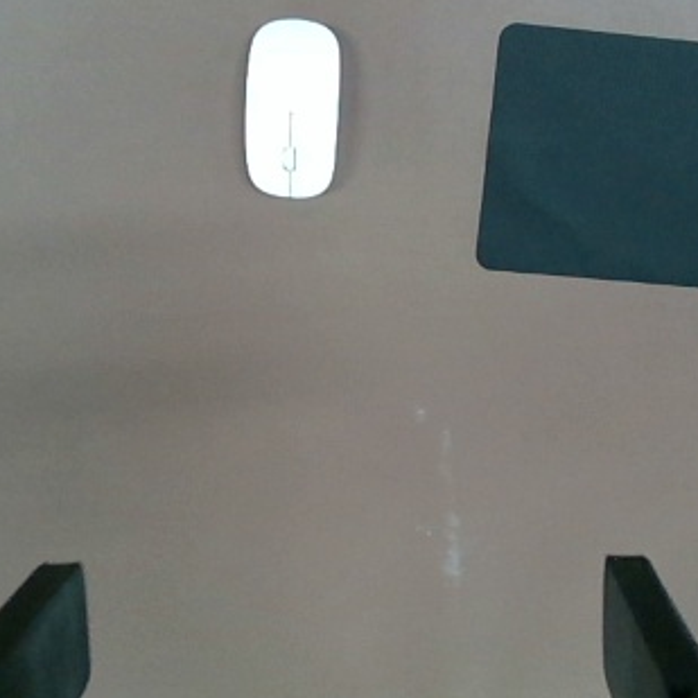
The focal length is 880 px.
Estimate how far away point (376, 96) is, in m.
0.567
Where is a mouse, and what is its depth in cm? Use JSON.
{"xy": [294, 59], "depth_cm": 55.5}
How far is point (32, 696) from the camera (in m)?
0.129
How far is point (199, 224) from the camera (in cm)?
58.1
